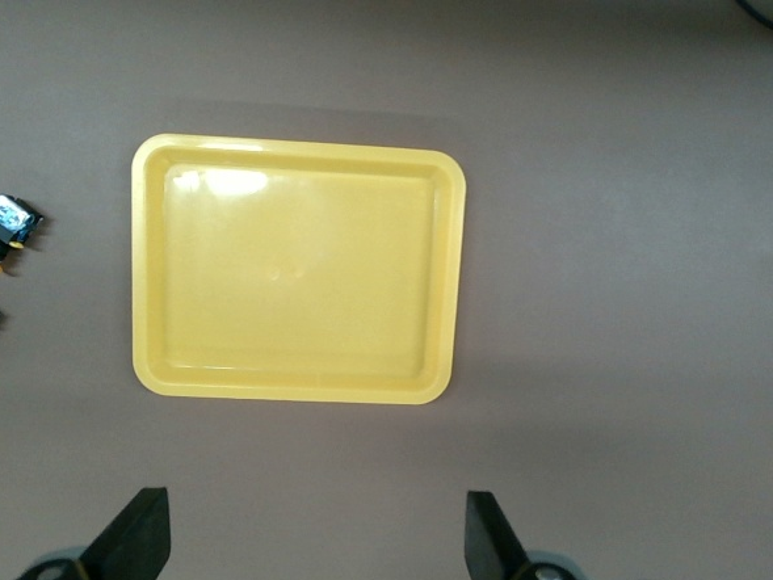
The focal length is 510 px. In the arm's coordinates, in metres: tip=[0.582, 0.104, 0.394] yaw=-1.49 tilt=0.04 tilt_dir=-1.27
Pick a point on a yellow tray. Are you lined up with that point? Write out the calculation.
Yellow tray: pixel (295, 265)
Spot straight below the gripper: (328, 333)
Offset right in the image ≈ -0.033 m
Offset up in the image ≈ 0.074 m
Image right, in the arm's axes = (cos(yaw), sin(yaw)) = (cos(-1.49), sin(-1.49)) = (0.081, -0.997)
Image up, in the arm's axes = (-sin(yaw), cos(yaw)) = (0.997, 0.081)
Move = offset right × image right + offset up × image up = -0.033 × (0.081, -0.997) + 0.074 × (0.997, 0.081) = (0.071, 0.039) m
New position = tip + move = (0.582, 0.104) + (0.071, 0.039) = (0.653, 0.143) m
Distance to move = √(0.071² + 0.039²) = 0.081 m
Lined up (within 0.02 m)? 0.081 ≥ 0.02, so no
